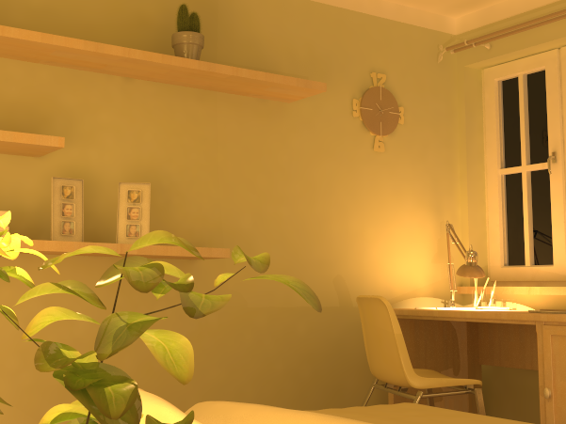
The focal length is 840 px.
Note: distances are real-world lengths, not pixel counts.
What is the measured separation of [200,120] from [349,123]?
91 centimetres

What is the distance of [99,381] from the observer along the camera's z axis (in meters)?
0.64

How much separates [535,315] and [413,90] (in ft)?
5.36

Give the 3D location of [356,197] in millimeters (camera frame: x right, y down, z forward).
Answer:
(380, -75, 4381)

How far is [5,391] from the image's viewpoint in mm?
3268

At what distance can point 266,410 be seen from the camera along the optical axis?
2.26 metres

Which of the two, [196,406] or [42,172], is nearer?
[196,406]

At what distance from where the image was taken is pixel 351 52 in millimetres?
4439

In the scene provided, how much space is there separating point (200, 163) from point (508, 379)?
2008 millimetres

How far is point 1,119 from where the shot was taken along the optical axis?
10.9 ft

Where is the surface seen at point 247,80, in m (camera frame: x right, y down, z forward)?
(-0.16, -0.59, 3.72)

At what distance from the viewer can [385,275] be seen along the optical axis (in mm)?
4455

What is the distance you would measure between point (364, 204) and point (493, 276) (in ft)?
3.01

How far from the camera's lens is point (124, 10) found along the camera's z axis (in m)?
3.68

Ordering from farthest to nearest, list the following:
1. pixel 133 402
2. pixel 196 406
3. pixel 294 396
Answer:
pixel 294 396, pixel 196 406, pixel 133 402

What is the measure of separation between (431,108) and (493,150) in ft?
1.41

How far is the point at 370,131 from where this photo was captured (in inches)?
175

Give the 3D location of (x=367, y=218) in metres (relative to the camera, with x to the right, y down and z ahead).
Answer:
(0.44, 0.03, 4.42)

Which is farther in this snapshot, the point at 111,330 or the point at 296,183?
the point at 296,183

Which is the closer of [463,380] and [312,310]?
[463,380]

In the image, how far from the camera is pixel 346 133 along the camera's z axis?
437 centimetres

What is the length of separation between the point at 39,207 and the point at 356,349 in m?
1.80

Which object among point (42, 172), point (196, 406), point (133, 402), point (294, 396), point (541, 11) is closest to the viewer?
point (133, 402)
